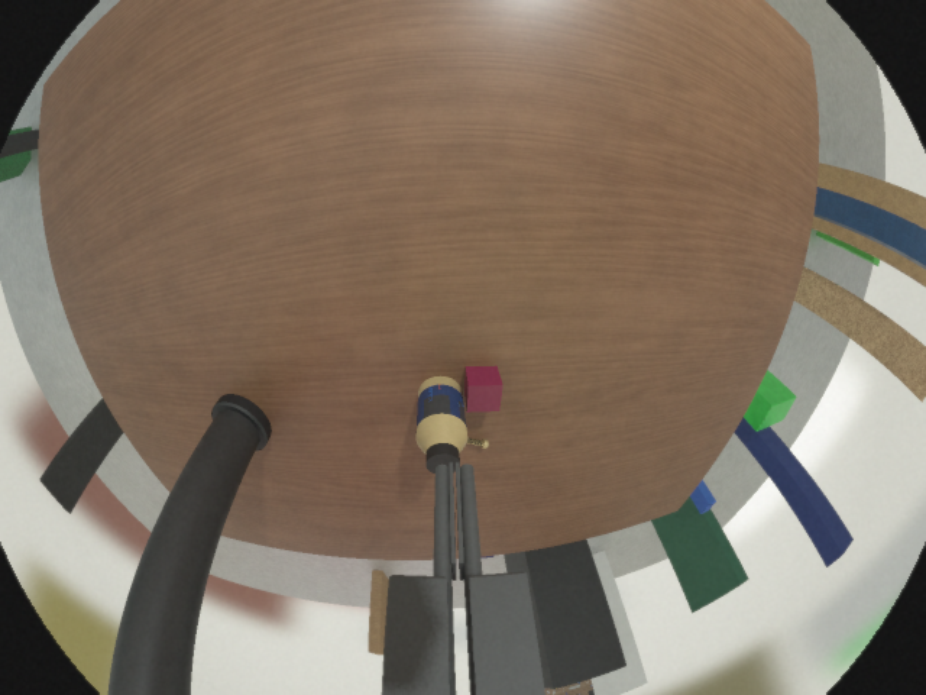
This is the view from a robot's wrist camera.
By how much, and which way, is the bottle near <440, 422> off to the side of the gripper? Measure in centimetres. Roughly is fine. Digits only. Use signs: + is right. -1
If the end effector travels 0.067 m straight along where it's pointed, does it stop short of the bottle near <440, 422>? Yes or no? Yes.
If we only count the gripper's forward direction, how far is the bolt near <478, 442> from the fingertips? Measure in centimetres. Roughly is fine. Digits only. 19
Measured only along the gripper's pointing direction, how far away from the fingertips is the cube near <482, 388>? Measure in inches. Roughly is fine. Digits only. 7
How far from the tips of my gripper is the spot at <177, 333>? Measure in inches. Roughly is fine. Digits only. 15
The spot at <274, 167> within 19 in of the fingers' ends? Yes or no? Yes.
